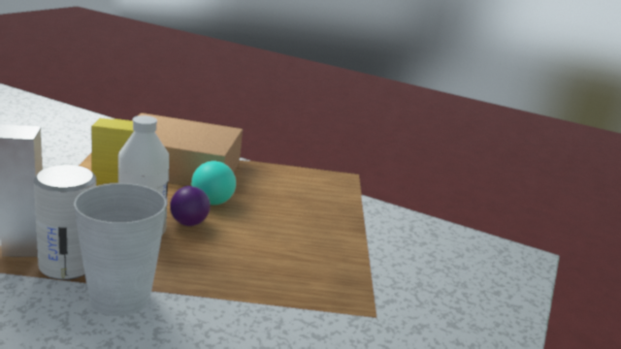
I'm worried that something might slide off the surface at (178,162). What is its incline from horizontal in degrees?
90
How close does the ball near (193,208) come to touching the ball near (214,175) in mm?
17
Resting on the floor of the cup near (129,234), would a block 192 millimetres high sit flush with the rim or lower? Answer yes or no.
no
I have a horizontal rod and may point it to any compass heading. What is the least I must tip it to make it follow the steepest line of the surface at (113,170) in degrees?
90
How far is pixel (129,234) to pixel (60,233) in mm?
121
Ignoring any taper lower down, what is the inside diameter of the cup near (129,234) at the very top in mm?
91
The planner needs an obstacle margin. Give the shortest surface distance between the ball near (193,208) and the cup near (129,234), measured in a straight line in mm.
131
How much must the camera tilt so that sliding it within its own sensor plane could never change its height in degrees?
67
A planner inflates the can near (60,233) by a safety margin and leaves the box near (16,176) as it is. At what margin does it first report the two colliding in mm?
8
